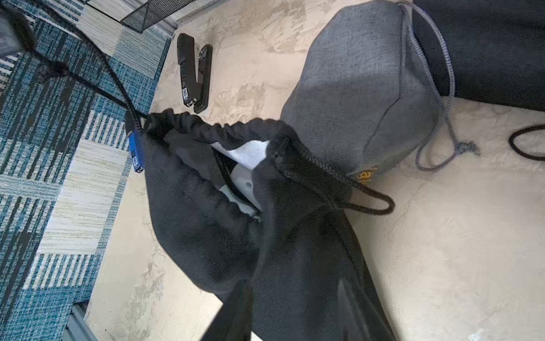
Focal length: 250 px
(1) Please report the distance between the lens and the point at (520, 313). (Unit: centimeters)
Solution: About 17.3 cm
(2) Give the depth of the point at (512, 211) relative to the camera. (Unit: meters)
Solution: About 0.185 m
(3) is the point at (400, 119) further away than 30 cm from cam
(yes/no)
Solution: No
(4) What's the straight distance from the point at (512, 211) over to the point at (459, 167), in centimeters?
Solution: About 4.8 cm
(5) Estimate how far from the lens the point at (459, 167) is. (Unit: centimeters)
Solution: About 21.3 cm
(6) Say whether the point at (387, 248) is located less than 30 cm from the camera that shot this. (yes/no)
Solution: Yes
